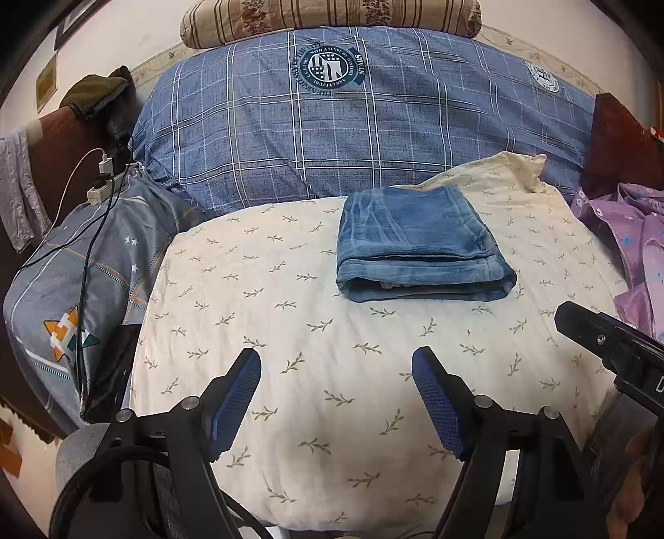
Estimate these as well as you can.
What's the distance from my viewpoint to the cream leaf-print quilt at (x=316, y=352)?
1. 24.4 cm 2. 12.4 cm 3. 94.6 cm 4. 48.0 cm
1
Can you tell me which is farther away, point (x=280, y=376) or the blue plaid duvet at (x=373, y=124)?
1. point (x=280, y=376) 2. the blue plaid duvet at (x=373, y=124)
2
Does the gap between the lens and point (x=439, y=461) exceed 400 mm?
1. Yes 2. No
2
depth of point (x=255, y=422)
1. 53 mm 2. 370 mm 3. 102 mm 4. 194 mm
4
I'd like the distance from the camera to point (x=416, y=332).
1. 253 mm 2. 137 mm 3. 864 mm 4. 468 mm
1
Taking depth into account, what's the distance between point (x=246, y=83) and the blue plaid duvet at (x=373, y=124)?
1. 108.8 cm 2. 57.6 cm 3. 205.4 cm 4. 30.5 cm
4
